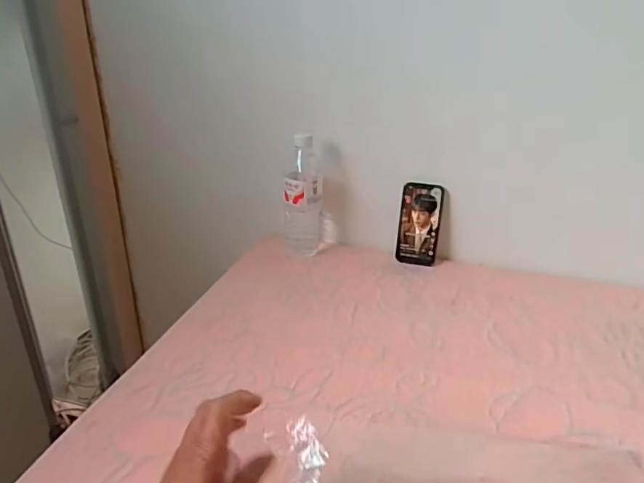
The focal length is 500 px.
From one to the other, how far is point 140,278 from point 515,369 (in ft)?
2.806

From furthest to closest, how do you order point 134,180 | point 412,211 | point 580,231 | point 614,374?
point 134,180 > point 580,231 > point 412,211 > point 614,374

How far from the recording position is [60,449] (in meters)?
0.521

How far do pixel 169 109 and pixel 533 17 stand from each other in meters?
0.770

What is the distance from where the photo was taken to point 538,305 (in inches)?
30.90

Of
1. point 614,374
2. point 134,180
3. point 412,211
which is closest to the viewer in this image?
point 614,374

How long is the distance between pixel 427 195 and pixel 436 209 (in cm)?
3.1

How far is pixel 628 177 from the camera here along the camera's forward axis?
93.8 centimetres

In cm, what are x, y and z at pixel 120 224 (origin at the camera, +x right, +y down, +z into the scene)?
(-44.7, -3.8, 110.4)

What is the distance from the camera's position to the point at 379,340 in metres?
0.704

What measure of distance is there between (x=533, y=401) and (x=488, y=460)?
0.122 meters

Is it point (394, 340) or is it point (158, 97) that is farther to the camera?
point (158, 97)

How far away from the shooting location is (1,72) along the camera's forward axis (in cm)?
107.3

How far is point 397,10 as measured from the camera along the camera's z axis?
1.060m

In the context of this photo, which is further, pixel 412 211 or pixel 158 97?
pixel 158 97

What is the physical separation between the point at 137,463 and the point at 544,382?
1.586 ft

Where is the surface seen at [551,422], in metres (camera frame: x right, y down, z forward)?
(0.263, 0.207, 0.571)

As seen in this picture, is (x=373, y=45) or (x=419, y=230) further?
(x=373, y=45)

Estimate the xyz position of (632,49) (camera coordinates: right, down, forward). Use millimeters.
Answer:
(574, -355, 921)

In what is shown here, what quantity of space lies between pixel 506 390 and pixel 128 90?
2.905ft

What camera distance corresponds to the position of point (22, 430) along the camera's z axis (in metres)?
1.119

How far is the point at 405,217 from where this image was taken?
0.896 meters

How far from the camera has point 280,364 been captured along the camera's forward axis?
2.160 feet
